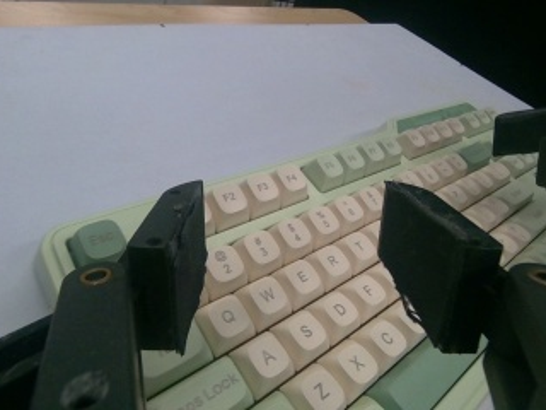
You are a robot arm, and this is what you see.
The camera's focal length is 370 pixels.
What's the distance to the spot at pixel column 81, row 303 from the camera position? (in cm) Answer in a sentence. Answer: The camera is 5.9 cm from the spot at pixel column 81, row 303.
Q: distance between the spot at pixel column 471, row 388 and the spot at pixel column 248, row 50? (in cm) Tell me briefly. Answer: About 33.3 cm, straight-line.
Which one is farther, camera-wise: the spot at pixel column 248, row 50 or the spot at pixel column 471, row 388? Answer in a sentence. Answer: The spot at pixel column 248, row 50, it's more distant.
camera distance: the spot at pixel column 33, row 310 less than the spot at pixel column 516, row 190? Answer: yes
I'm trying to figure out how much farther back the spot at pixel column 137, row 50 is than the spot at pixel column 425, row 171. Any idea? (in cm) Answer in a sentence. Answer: It's 7.5 cm deeper.
